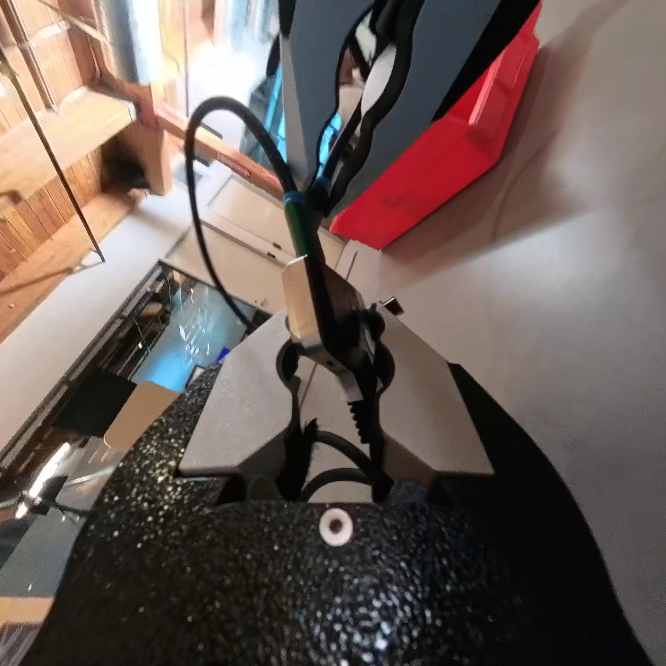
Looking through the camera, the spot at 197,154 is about 460.8 centimetres away.
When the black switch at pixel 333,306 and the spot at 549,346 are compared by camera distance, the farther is the spot at 549,346.
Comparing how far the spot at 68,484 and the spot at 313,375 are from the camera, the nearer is the spot at 313,375.
